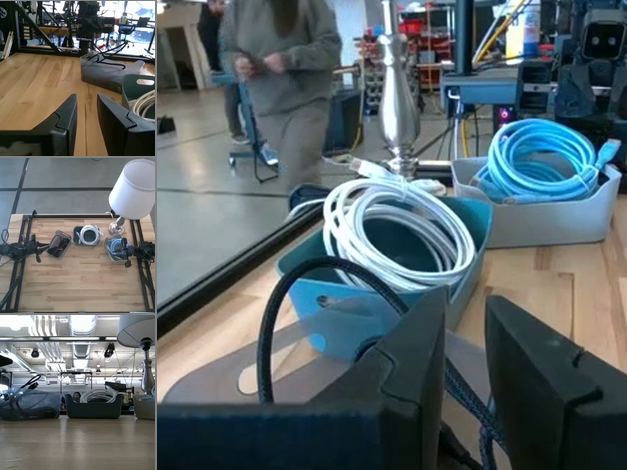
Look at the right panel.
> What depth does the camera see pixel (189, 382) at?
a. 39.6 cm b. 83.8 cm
a
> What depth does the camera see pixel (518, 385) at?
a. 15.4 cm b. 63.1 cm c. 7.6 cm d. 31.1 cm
c
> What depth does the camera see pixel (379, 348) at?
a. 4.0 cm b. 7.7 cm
b
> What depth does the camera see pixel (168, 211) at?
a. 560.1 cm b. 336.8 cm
b
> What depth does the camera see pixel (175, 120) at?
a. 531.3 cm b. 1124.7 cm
a
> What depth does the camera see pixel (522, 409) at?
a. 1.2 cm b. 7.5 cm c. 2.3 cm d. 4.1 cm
b
